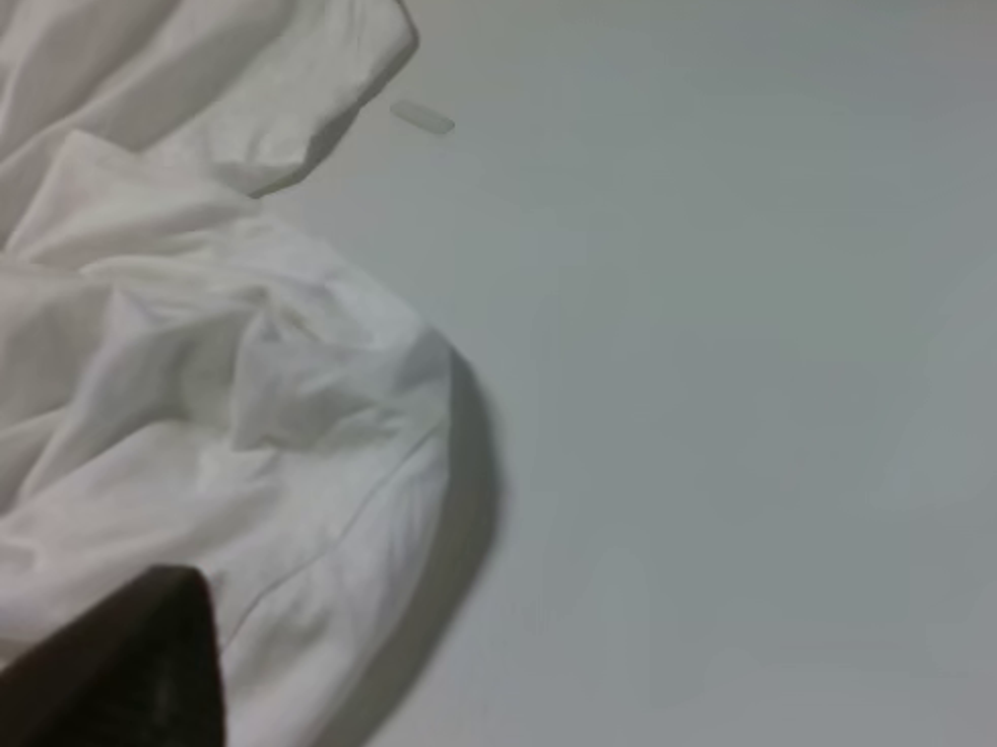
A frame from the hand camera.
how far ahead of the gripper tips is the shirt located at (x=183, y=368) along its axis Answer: The fingertips would come level with the shirt located at (x=183, y=368) after a forward move of 28 cm.
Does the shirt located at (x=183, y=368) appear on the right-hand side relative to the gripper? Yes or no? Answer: No.
